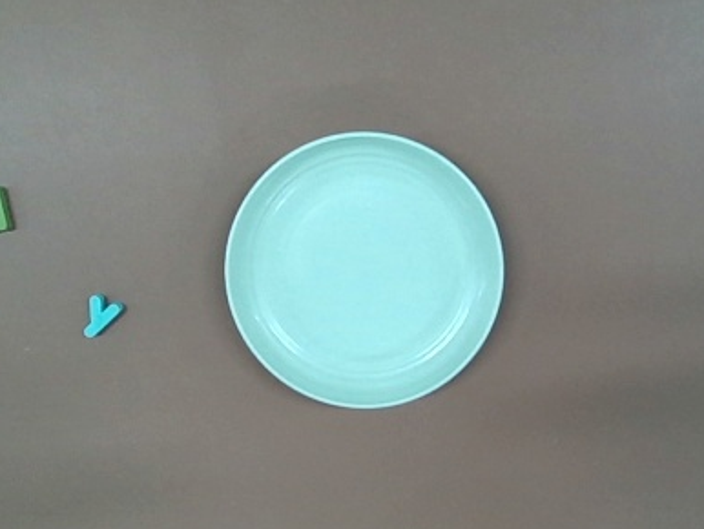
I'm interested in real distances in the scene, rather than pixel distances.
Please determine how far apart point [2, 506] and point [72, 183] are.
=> 0.272 m
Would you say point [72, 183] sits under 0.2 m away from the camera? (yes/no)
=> no
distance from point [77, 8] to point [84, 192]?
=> 0.127 m
